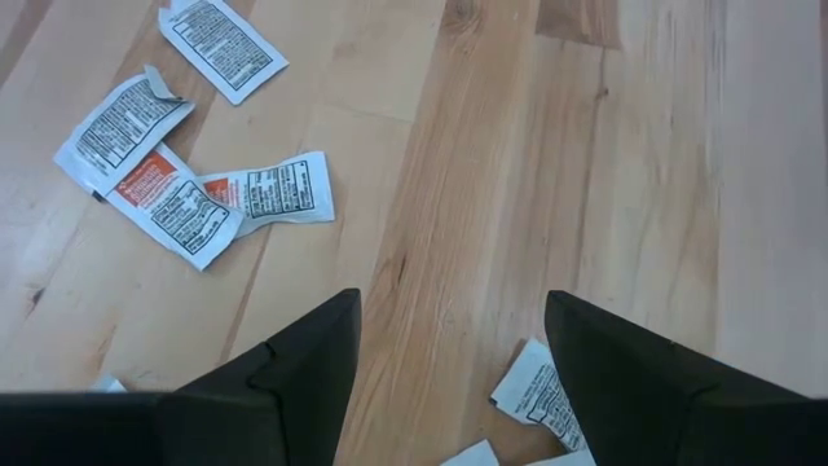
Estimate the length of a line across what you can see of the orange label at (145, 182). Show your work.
Real span ≈ 2.1 cm
Edge pixels: (128, 200), (167, 160)
Span in pixels = √((167 - 128)² + (200 - 160)²) = 56 px
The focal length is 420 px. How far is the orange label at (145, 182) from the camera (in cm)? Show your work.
Distance from the camera = focal length × real span / span in pixels = 420 × 2.1 / 56 = 15.8 cm
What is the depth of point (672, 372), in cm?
6.4
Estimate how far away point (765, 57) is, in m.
0.19
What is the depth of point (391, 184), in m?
0.17
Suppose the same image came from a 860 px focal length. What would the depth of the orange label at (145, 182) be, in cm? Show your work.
Distance from the camera = focal length × real span / span in pixels = 860 × 2.1 / 56 = 32.2 cm
